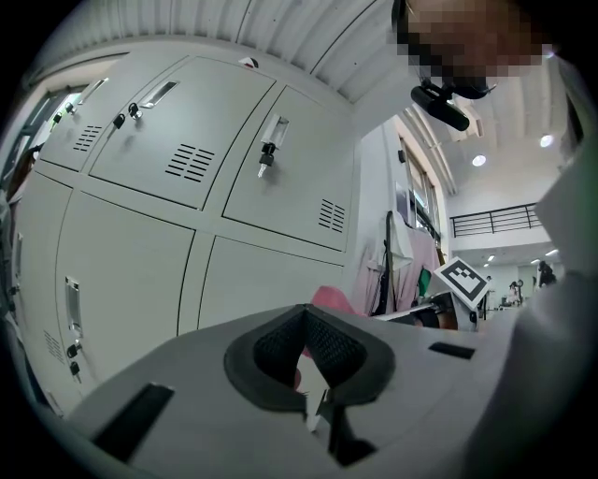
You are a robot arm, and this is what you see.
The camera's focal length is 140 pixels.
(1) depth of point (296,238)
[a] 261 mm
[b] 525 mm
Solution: a
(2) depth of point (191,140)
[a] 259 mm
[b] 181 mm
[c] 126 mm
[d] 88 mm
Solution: b
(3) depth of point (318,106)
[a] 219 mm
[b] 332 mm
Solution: b
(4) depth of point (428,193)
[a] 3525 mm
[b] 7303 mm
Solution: a
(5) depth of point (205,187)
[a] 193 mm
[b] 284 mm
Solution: a
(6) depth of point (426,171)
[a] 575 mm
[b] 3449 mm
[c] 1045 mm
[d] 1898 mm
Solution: b
